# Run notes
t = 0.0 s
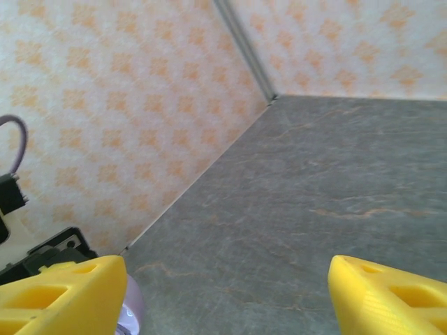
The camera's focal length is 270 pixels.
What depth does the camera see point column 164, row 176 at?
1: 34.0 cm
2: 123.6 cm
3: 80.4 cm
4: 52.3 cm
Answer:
3
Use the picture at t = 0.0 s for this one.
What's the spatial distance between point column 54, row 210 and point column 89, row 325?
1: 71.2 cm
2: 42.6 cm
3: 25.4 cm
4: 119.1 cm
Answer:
1
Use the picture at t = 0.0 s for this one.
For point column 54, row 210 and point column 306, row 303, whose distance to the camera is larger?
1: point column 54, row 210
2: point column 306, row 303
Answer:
1
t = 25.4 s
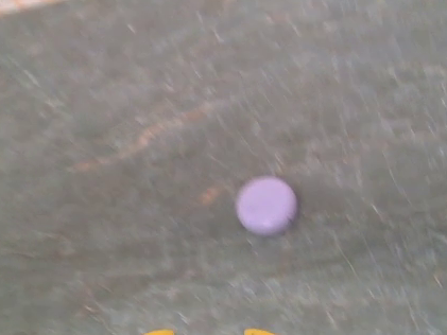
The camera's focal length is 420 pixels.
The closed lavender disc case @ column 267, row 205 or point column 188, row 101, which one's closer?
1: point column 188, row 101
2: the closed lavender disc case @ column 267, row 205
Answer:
2
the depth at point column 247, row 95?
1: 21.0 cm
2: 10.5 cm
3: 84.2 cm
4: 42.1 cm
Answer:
4
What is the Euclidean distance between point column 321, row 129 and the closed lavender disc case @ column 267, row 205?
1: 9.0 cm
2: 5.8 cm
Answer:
1
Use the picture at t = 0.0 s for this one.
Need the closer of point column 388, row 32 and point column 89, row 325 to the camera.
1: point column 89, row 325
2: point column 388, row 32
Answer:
1
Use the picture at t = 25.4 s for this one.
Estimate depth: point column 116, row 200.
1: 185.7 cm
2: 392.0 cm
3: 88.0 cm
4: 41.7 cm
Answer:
4
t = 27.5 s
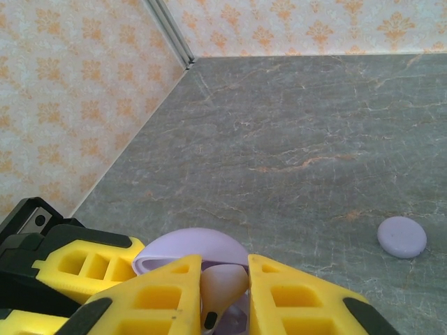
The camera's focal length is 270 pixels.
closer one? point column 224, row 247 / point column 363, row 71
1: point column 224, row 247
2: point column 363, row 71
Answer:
1
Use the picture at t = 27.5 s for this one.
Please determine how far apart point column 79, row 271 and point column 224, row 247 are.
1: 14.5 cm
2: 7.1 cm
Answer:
2
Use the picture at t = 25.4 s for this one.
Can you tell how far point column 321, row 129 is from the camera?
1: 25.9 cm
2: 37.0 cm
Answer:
2
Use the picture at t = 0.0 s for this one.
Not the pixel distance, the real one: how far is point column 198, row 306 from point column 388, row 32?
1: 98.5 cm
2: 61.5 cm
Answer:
2
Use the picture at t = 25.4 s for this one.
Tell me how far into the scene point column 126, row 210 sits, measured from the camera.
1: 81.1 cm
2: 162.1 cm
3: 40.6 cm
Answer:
3
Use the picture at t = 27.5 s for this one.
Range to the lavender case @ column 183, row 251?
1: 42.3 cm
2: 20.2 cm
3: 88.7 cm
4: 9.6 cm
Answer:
4
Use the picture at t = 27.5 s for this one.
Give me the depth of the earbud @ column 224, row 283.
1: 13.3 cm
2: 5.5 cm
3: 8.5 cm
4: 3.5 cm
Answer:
3
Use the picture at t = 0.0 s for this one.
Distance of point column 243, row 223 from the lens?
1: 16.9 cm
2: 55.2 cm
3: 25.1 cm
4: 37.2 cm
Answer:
2
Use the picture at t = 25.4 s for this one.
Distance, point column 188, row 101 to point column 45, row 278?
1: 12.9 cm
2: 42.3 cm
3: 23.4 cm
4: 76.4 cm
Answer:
3
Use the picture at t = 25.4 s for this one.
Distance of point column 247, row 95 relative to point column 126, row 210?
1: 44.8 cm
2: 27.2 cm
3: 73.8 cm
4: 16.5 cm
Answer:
4
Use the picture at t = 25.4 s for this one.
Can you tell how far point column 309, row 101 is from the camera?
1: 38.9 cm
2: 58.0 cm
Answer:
1
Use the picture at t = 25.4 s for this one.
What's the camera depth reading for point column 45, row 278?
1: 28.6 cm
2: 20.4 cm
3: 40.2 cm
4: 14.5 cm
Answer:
3
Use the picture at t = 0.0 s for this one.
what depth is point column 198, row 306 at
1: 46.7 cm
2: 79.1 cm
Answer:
1
